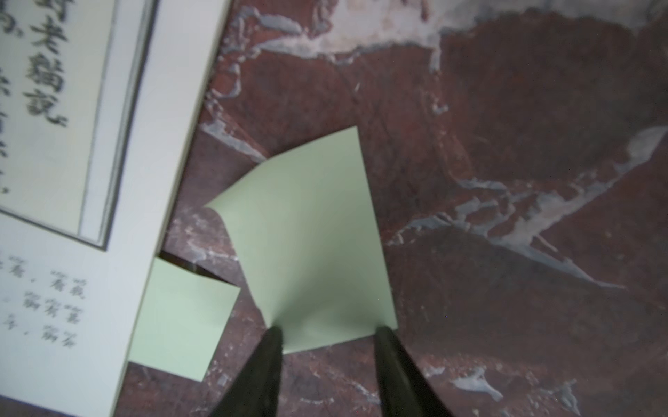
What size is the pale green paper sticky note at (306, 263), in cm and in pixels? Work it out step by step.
Actual size ≈ 7.4 cm
Opposite edges: (278, 155), (328, 345)
Size in the image = sqrt((328 - 278)^2 + (345 - 155)^2) = 196 px
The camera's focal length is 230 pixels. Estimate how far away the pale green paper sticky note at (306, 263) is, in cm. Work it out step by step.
Distance = focal length * actual size / size in the image = 230 * 7.4 / 196 = 8.7 cm
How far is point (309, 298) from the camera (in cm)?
9.0
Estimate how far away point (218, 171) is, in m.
0.077
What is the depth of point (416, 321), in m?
0.095
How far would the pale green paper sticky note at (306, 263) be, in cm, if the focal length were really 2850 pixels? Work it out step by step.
Distance = focal length * actual size / size in the image = 2850 * 7.4 / 196 = 107.6 cm
